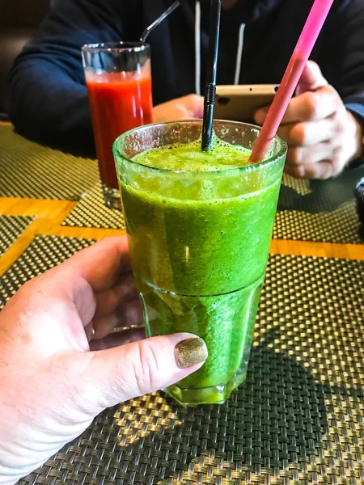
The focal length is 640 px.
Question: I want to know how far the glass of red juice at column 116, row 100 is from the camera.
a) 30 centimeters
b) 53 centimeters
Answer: b

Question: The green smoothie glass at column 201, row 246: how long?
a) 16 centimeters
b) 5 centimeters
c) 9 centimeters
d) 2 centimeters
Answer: a

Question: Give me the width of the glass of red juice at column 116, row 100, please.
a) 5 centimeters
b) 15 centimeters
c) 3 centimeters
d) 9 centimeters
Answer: a

